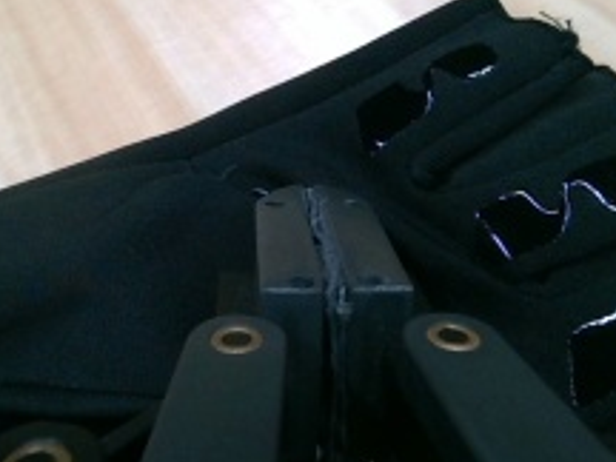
Which has the lower depth value, the spot at (312, 295) or the spot at (540, 158)? Reply in plain English.

The spot at (312, 295) is nearer the lens.

Tell me the distance between the spot at (380, 206) and the spot at (104, 312). Reply in plain English.

I'd say 48 mm.

Along the viewing direction, how far away is the spot at (380, 206)? Reply in plain English.

I'd say 105 mm.

How far off is the spot at (223, 126) from whoever took this picture? Reply in plain English.

Its depth is about 118 mm.

Range to the spot at (104, 312)? Reply in plain English.

That's 97 mm.

